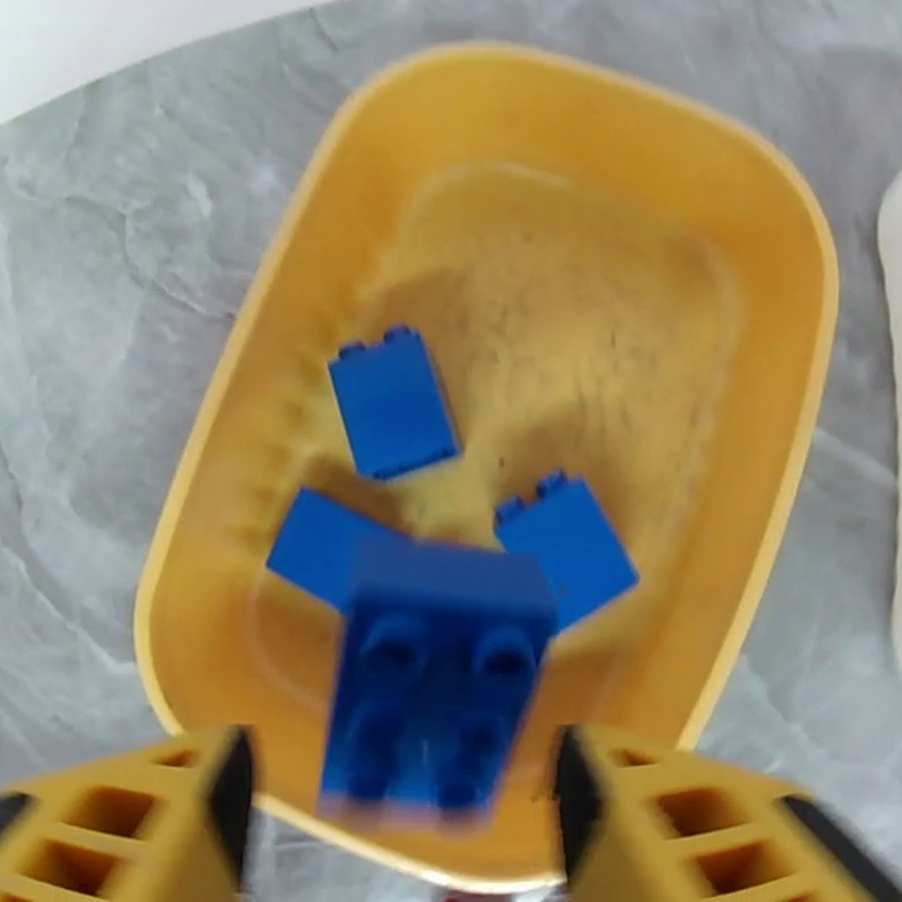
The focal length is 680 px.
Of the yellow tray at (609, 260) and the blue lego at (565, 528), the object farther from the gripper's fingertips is the yellow tray.
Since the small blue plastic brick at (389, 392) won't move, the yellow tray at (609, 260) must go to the left in the image to meet it.
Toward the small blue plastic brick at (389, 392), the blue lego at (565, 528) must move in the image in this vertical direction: up.
